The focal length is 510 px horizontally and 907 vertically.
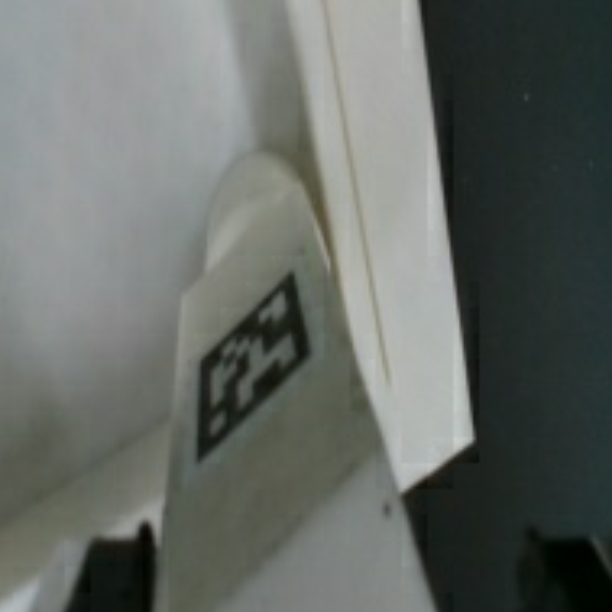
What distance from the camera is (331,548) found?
0.227 ft

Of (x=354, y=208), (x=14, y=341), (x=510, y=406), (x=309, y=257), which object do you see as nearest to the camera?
(x=309, y=257)

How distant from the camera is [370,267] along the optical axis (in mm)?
133

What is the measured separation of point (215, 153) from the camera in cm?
14.8

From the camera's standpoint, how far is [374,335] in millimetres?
136

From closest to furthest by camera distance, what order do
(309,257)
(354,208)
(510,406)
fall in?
(309,257), (354,208), (510,406)

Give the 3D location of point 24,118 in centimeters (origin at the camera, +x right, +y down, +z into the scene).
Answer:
(-7.7, -2.9, 14.0)

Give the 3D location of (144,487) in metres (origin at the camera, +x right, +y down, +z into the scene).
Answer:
(-0.046, 0.029, 0.144)

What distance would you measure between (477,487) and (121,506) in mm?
122

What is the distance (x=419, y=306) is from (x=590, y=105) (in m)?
0.074

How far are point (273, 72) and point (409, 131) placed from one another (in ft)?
0.138

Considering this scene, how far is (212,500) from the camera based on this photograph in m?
0.082

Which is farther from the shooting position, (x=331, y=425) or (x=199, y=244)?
(x=199, y=244)

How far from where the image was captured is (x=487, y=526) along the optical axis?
0.191 metres

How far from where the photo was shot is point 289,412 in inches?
3.27

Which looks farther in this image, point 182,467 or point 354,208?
point 354,208

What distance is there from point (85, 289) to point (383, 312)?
0.087 metres

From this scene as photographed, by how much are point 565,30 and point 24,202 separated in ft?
0.527

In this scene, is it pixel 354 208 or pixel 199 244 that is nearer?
pixel 354 208

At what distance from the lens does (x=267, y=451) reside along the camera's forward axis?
0.081 metres

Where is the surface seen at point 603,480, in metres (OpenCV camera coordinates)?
(0.112, 0.037, 0.193)

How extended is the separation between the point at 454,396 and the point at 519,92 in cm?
5.8

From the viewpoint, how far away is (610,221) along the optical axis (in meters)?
0.171
